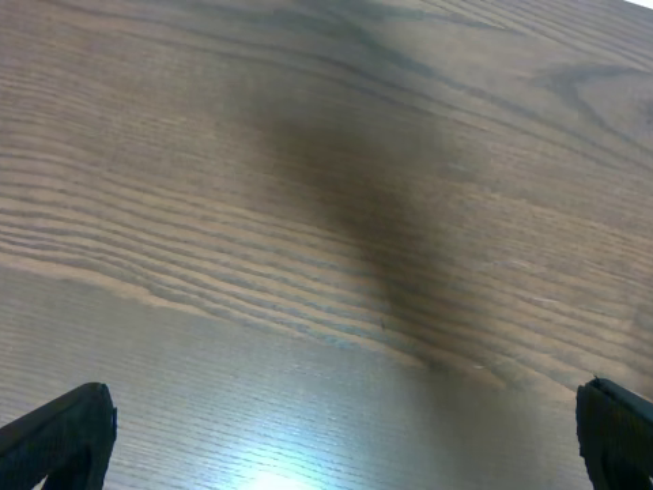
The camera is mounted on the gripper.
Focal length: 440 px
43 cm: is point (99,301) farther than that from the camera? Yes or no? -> no
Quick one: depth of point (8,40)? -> 34.6 cm
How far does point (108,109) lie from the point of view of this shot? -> 33.9 cm
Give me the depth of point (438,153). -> 34.2 cm
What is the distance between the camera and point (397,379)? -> 31.1 cm
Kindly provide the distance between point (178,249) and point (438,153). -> 20.8 cm
